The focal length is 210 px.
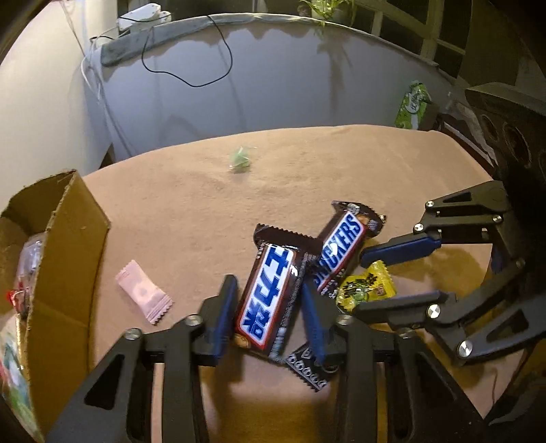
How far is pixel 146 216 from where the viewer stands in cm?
15.9

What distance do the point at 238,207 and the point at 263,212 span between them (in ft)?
0.07

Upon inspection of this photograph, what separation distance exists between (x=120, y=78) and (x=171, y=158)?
1.549 ft

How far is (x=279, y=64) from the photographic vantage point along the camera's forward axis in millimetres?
491

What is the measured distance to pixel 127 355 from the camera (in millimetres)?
50

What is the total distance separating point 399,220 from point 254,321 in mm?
157

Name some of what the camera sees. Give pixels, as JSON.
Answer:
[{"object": "cardboard box", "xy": [65, 258]}]

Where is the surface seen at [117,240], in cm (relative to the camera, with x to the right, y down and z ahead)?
(-12.7, 1.3, 14.3)

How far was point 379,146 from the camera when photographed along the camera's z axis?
24.6 centimetres

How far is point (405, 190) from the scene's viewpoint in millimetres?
195

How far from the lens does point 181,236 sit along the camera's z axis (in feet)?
0.49

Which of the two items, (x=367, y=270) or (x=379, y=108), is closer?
(x=367, y=270)

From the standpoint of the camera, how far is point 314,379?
9.2cm

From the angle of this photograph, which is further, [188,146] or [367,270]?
[188,146]

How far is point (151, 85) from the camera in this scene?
0.42m

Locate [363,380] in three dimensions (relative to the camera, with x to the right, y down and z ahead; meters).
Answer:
(0.028, 0.046, 0.045)

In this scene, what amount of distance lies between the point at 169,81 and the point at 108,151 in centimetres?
29.5

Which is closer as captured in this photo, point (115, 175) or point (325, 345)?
point (325, 345)
